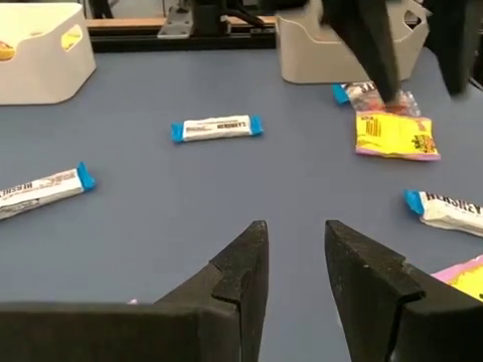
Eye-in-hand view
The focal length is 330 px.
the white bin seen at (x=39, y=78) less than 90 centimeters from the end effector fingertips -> yes
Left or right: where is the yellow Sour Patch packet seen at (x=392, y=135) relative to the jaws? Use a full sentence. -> To line up with the yellow Sour Patch packet seen at (x=392, y=135), the gripper must shift right.
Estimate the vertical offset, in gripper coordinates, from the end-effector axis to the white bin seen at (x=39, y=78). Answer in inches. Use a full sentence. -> In the gripper frame, the vertical correction needed to align with the white bin seen at (x=39, y=78) is 1.7 inches up.
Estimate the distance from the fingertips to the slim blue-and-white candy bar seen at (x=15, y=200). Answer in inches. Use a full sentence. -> The distance separating the slim blue-and-white candy bar seen at (x=15, y=200) from the fingertips is 10.2 inches.
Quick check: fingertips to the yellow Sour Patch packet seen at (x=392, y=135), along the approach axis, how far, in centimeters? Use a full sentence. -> Moving straight along its axis, the tool tip reaches the level of the yellow Sour Patch packet seen at (x=392, y=135) after 23.0 centimeters.
